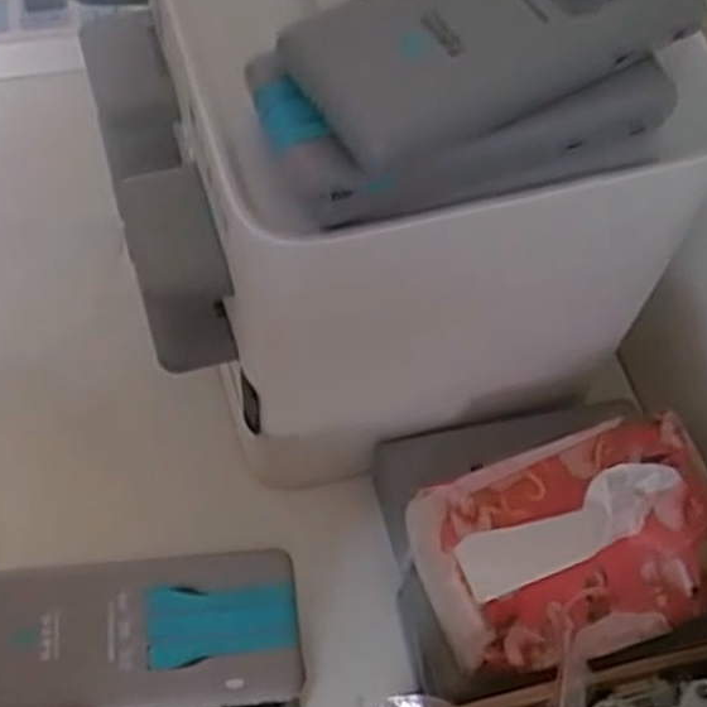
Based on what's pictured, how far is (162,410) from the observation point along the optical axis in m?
0.547

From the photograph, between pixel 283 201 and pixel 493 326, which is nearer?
pixel 283 201

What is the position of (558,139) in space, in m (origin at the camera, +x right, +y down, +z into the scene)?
(0.072, -0.075, 0.359)

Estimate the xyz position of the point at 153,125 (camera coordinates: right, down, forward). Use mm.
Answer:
(-97, -109, 474)

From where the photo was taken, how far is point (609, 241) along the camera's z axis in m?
0.414

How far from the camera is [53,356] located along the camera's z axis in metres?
0.537

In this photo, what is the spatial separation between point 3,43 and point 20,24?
2.3 cm

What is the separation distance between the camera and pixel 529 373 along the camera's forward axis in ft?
1.649

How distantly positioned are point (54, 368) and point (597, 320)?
29.2 centimetres

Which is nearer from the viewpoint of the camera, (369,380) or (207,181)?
(207,181)

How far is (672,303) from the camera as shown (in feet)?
1.689

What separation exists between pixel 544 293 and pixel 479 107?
12.3cm

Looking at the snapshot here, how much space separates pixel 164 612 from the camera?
41.2 cm

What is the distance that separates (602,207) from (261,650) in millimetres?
227

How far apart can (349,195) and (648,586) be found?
234mm

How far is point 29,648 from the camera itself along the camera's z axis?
395mm

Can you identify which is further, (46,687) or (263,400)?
(263,400)

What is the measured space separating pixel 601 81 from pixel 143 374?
30.0 centimetres

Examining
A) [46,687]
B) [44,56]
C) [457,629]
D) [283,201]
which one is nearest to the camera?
[283,201]

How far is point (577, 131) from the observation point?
14.14 inches

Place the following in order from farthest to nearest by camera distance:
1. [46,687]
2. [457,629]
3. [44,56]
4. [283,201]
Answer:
[44,56], [457,629], [46,687], [283,201]

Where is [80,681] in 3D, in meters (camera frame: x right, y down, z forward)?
(-0.116, 0.139, 0.393)

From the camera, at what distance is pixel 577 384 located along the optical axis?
21.25 inches
